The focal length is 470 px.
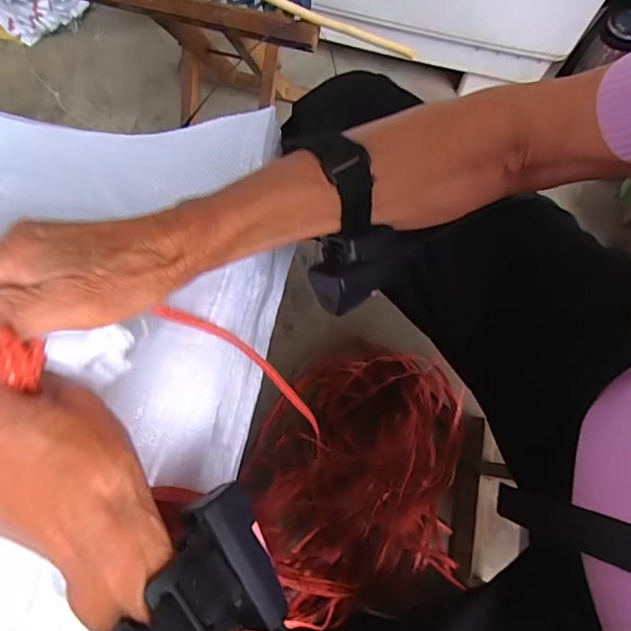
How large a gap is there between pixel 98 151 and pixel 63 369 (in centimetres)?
27.6

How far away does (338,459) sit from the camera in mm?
621

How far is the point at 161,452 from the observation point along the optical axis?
0.945 ft

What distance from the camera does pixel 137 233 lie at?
0.779 ft

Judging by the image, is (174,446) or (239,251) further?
(174,446)

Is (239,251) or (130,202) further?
(130,202)

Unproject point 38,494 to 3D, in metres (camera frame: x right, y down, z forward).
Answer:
(-0.113, 0.073, 0.186)

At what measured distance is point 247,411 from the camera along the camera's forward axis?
1.259 feet

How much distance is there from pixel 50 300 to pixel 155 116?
738 millimetres

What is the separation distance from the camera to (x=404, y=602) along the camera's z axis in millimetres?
577

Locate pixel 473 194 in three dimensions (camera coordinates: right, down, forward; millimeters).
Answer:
(102, -79, 313)

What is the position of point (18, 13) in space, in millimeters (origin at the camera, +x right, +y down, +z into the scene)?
(-559, -566, 842)

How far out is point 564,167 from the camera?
0.29 m

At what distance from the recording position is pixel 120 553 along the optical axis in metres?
0.18

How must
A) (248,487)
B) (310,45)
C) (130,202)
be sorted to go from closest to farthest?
(130,202) → (310,45) → (248,487)

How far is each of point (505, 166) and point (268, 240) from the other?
0.512 feet

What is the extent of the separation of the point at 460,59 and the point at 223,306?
704 millimetres

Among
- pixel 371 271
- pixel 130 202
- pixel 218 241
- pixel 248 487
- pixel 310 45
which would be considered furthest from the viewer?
pixel 248 487

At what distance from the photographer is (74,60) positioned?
34.24 inches

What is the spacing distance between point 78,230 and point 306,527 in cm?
49.2

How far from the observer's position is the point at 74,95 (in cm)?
84.5

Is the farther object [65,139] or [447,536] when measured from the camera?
[447,536]

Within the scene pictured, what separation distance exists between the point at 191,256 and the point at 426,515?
1.730ft
